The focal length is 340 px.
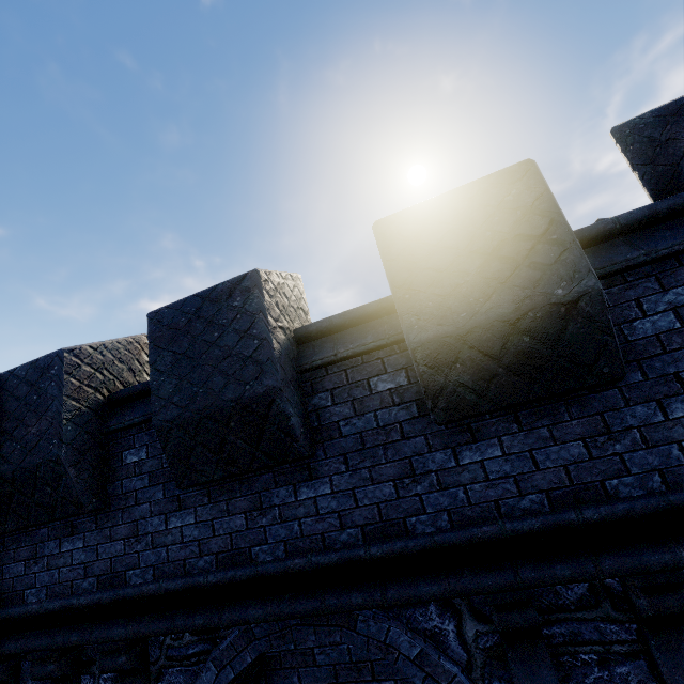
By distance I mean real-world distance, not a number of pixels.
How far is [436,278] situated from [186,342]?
7.82ft

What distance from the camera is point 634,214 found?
2.83m

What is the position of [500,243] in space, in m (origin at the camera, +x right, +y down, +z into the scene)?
(1.21, -0.75, 2.60)

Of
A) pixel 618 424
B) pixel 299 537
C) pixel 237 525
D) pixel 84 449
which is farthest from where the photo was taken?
pixel 84 449

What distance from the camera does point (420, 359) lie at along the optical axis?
2645 millimetres

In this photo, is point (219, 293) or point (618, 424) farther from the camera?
point (219, 293)

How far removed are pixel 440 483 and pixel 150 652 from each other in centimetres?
380

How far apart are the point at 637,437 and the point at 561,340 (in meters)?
0.92

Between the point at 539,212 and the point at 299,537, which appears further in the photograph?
the point at 299,537

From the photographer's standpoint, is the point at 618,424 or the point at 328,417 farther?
the point at 328,417

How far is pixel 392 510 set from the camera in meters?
2.88

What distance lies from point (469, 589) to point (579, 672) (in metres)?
1.07

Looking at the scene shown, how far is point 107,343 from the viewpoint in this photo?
4.43 m

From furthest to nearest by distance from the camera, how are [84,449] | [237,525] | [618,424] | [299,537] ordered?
1. [84,449]
2. [237,525]
3. [299,537]
4. [618,424]

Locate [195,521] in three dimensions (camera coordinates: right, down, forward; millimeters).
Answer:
(-1469, 1790, 3420)

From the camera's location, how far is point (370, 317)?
11.1ft

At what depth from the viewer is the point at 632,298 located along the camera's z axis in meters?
2.68

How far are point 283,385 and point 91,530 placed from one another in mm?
2954

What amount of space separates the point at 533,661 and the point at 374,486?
1741 mm

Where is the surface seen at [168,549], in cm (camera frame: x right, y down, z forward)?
(-175, 209, 344)

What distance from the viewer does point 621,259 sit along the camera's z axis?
269 cm

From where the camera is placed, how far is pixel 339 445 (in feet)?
10.3

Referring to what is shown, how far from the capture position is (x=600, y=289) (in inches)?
92.2
